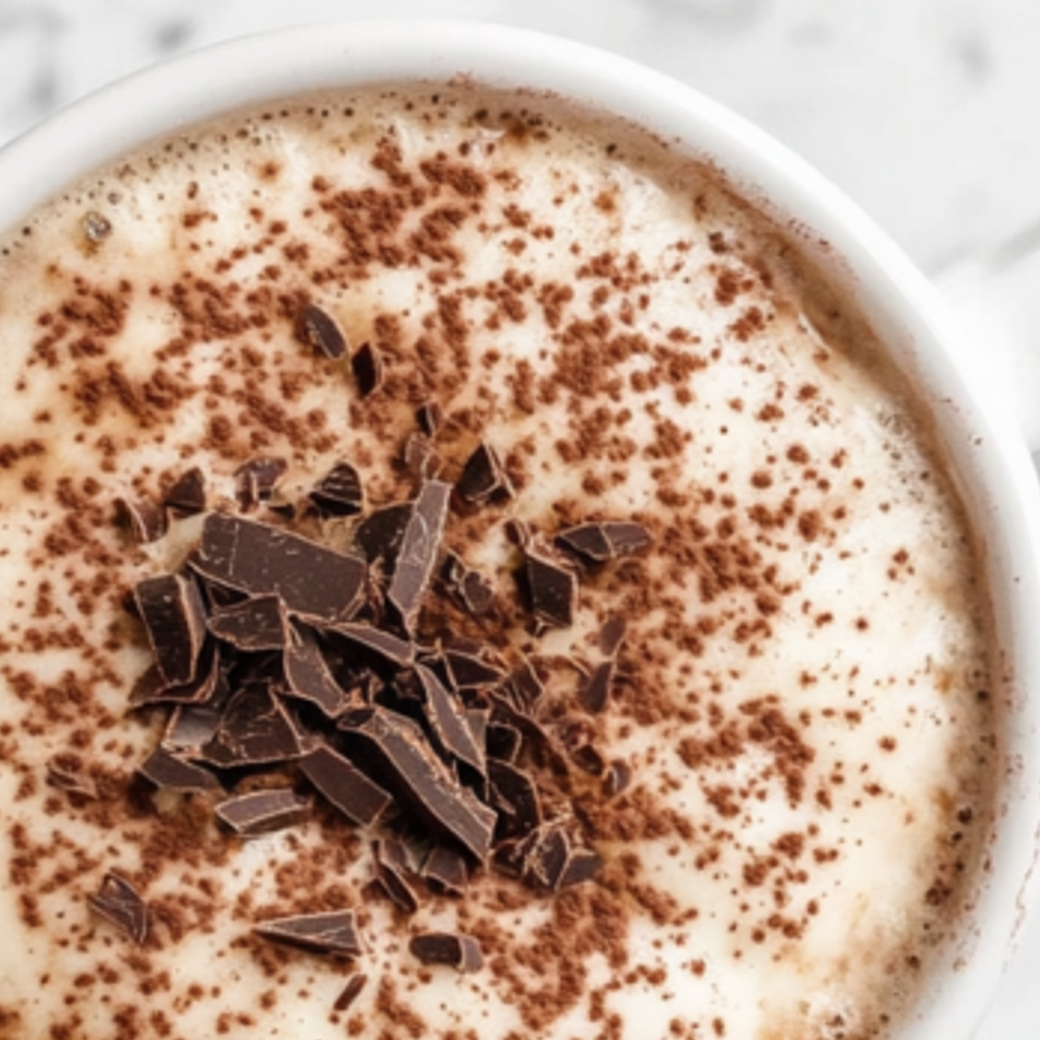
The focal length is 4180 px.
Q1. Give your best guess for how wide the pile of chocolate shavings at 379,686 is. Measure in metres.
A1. About 0.036 m

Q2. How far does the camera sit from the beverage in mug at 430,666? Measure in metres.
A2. About 0.254 m

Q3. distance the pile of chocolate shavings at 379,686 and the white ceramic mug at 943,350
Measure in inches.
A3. About 1.7 in

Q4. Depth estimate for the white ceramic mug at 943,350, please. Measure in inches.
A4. About 10.3 in

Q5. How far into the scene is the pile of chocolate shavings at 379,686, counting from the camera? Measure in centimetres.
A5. About 25.4 cm

